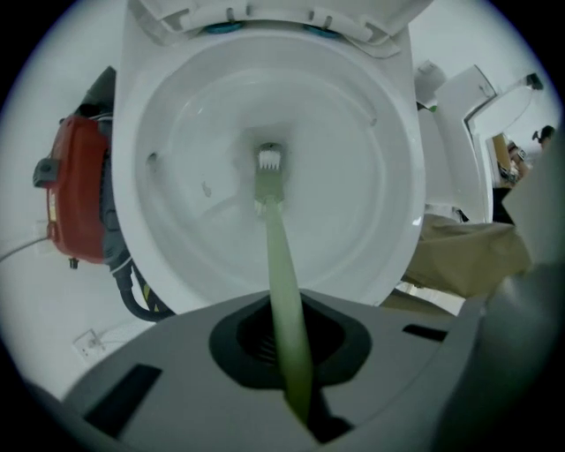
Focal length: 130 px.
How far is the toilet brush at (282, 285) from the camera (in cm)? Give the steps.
Actual size ≈ 2.0 cm
Opposite edges: (270, 287), (297, 283)
Apparent size = √((297 − 270)² + (287 − 283)²) = 27 px
Depth = focal length × actual size / apparent size = 130 × 2.0 / 27 = 9.6 cm
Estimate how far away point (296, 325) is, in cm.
7.2
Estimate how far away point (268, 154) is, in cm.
17.7
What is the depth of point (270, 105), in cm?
18.3
